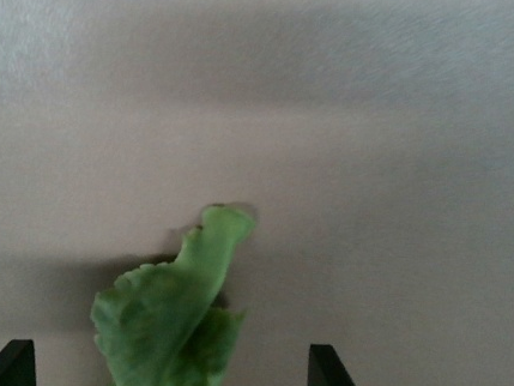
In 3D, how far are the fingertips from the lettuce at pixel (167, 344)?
approximately 1.1 centimeters
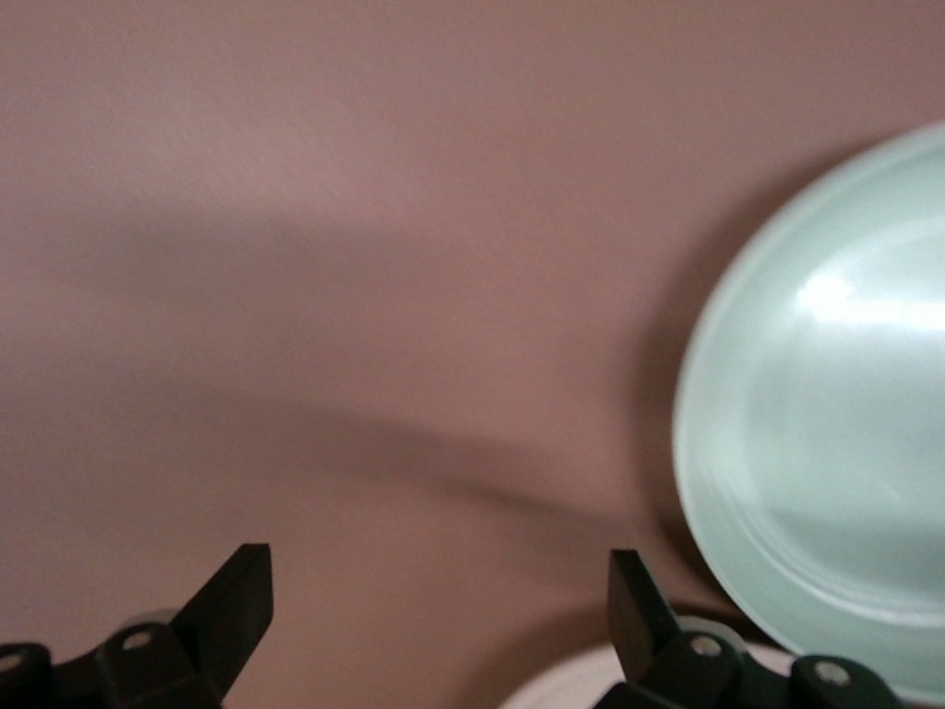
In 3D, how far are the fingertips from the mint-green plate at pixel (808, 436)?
approximately 14.3 centimeters
